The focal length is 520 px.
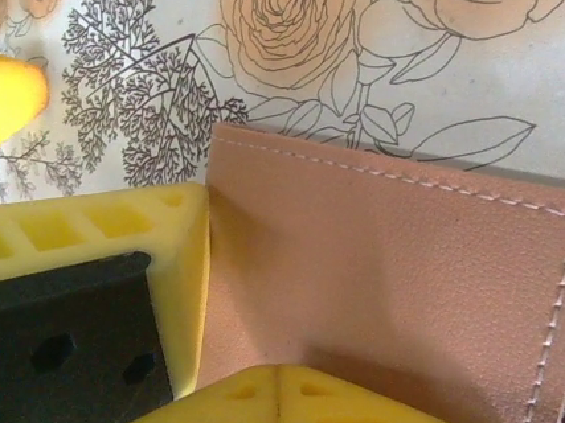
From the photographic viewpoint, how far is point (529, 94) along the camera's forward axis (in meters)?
0.080

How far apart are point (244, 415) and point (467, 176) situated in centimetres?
5.0

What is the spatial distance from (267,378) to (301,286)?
2.3 cm

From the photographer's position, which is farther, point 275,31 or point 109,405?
point 275,31

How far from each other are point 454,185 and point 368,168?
0.016 metres

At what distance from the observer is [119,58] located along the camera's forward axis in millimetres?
144

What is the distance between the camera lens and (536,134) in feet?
0.263

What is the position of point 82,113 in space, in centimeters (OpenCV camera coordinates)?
(-6.2, -3.1, 15.8)

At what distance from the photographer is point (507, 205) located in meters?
0.079

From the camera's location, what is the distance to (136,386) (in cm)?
8.3

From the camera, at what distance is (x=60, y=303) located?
0.215ft

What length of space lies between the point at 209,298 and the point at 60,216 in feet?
0.146

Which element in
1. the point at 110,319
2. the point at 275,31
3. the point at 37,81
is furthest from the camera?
the point at 37,81

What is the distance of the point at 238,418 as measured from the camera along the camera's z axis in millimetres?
72

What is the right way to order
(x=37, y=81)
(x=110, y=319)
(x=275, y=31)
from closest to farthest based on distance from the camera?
(x=110, y=319) < (x=275, y=31) < (x=37, y=81)

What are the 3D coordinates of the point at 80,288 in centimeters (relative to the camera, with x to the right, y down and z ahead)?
(-2.7, 1.0, 6.7)

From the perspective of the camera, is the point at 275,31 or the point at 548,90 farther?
the point at 275,31

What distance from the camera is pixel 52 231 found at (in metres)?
0.081

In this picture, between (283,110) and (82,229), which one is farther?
(283,110)

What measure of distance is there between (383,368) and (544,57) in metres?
0.058

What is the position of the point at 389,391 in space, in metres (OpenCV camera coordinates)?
(0.019, 0.032, 0.094)

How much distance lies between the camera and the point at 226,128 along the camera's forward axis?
0.365ft

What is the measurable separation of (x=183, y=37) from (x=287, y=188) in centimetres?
5.3
